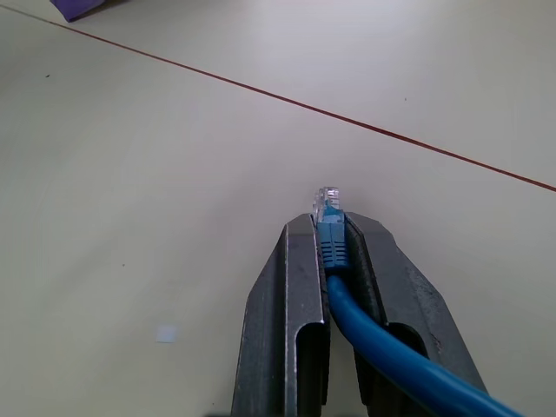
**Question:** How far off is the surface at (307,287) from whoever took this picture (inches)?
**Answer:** 2.6 in

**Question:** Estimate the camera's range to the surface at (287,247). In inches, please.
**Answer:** 2.9 in

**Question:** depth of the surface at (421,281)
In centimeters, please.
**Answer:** 6.9 cm

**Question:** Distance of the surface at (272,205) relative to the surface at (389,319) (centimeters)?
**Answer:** 6.6 cm

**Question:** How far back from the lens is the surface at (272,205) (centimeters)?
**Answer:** 11.9 cm

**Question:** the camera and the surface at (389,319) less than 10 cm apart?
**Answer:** Yep

